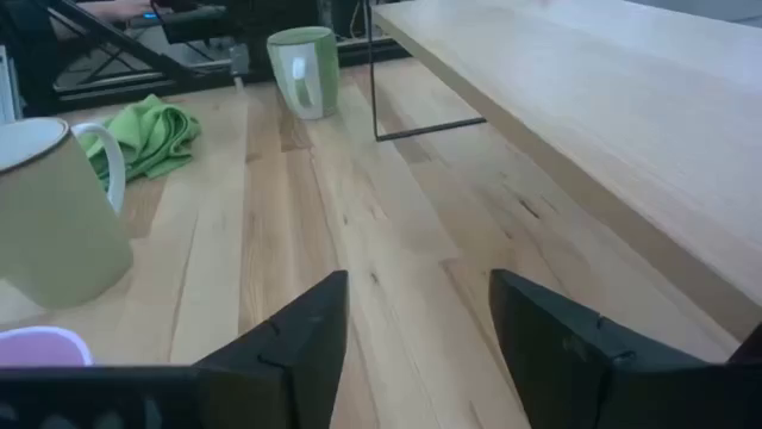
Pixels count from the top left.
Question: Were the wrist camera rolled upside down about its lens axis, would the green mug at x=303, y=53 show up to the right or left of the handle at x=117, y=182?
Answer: Left.

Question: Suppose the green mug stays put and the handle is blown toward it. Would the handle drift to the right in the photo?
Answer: Yes.

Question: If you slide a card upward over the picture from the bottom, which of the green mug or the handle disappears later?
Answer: The green mug.

